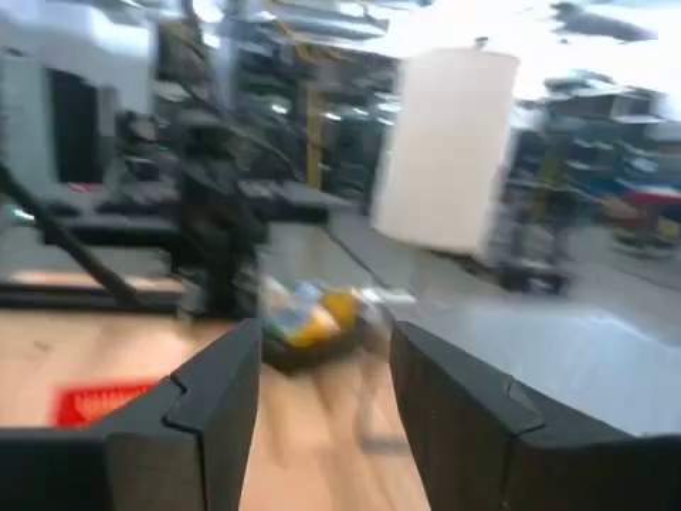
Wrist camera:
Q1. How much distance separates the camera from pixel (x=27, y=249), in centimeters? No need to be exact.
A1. 83 centimeters.

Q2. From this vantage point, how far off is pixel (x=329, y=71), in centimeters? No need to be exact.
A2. 331 centimeters.

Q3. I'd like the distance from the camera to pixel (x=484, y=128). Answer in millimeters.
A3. 611 millimeters.

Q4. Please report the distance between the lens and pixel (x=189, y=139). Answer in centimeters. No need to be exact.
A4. 59 centimeters.

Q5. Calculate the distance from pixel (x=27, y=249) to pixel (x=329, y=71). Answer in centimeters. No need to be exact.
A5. 285 centimeters.

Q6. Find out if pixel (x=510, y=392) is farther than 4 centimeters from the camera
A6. Yes.

